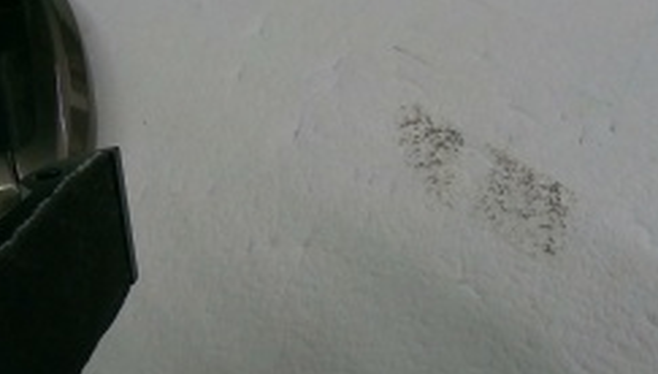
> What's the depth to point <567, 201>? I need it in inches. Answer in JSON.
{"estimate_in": 5.8}
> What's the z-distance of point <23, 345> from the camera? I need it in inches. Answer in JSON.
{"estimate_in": 2.8}
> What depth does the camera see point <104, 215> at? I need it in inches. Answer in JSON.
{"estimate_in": 3.5}
